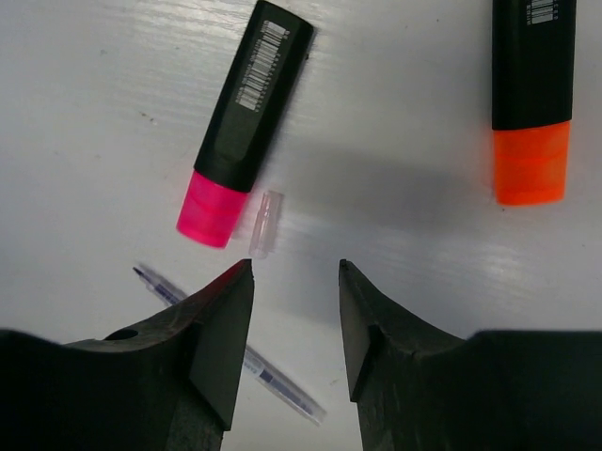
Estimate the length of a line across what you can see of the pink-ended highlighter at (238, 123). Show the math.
Actual span ≈ 2.5 cm
Edge pixels: (214, 114), (271, 137)
Apparent span = √((271 - 214)² + (137 - 114)²) = 61 px
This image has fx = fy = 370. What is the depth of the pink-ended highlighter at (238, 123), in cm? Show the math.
Distance from the camera = focal length · actual span / apparent span = 370 · 2.5 / 61 = 15.2 cm
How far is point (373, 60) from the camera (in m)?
0.147
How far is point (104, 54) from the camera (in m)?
0.158
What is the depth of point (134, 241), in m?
0.195
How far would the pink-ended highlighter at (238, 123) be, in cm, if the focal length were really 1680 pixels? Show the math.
Distance from the camera = focal length · actual span / apparent span = 1680 · 2.5 / 61 = 68.9 cm
